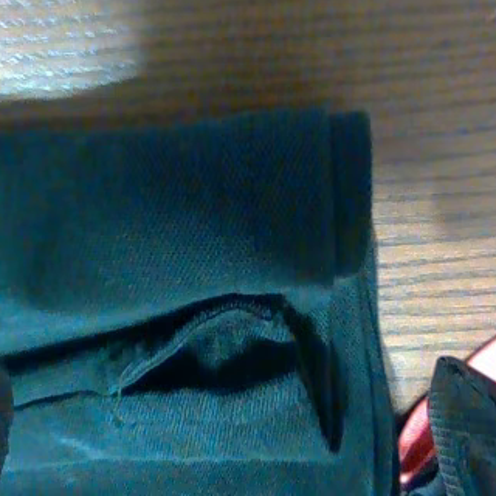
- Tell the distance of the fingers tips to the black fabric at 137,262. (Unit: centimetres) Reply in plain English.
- Close to 3.5 centimetres.
